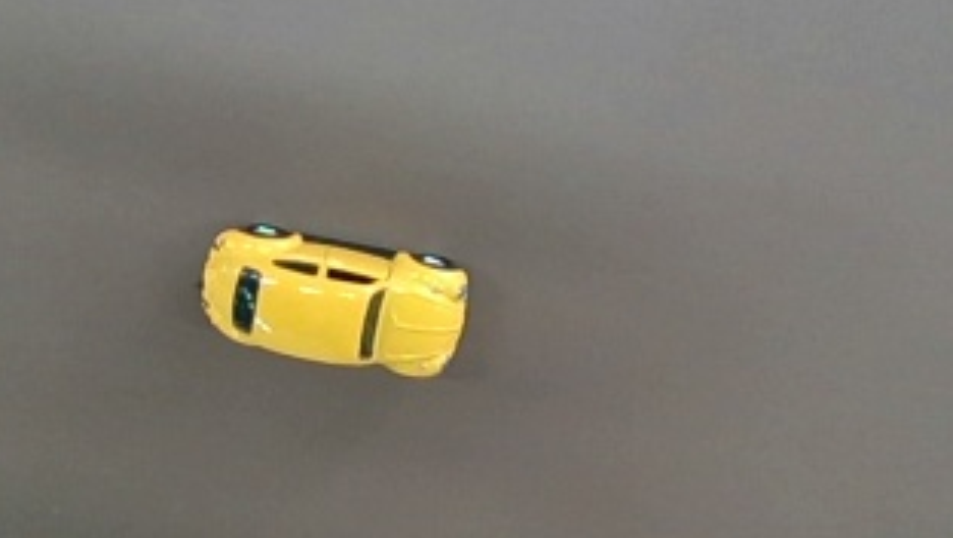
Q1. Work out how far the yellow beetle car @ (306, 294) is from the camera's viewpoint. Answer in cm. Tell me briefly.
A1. Relative to the camera, the yellow beetle car @ (306, 294) sits at a depth of 45.3 centimetres.

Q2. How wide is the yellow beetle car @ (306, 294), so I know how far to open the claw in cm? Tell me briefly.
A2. In reality, the yellow beetle car @ (306, 294) is 4.8 centimetres wide.

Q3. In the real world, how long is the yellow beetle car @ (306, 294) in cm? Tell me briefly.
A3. At full length, the yellow beetle car @ (306, 294) measures close to 10.4 centimetres.

